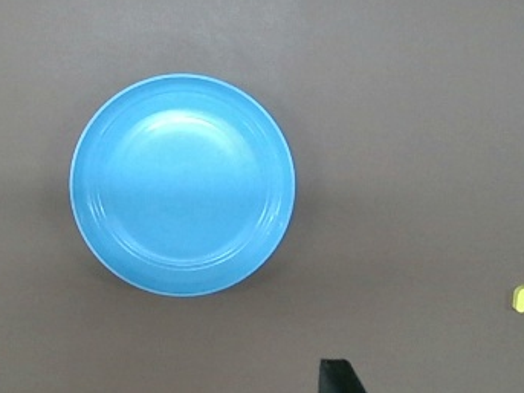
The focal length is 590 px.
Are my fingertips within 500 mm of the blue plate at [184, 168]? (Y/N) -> Y
